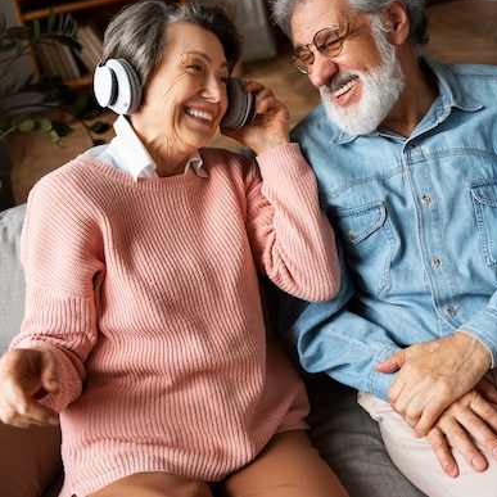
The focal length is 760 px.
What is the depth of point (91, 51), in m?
4.504
